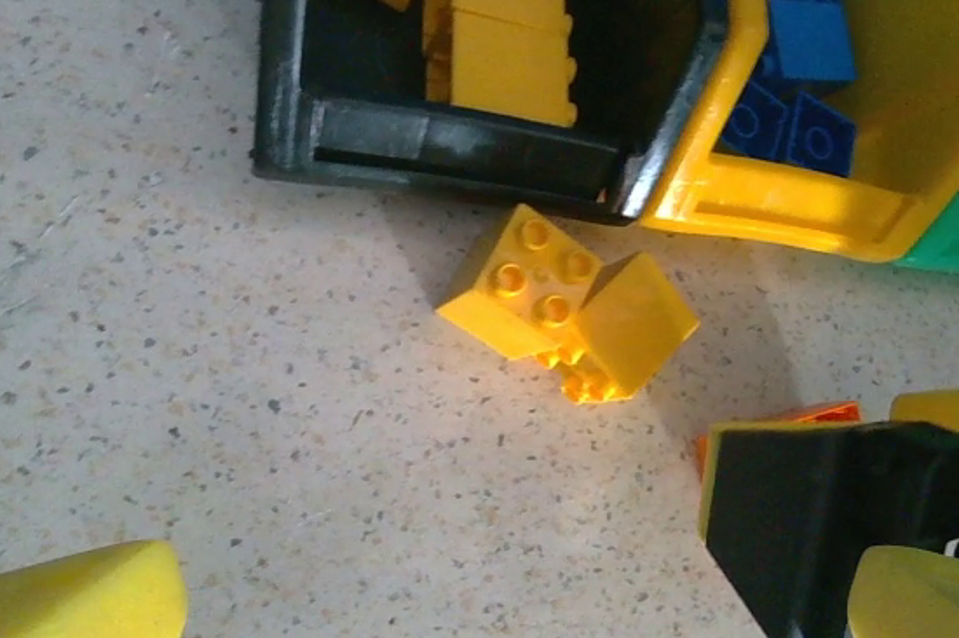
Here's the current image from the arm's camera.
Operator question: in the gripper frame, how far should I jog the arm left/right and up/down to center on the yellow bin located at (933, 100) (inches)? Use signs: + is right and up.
+6.0, +1.4
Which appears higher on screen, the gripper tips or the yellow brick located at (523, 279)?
the yellow brick located at (523, 279)
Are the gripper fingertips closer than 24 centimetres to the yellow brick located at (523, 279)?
yep
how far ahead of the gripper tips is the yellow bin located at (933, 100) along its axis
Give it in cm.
19.4
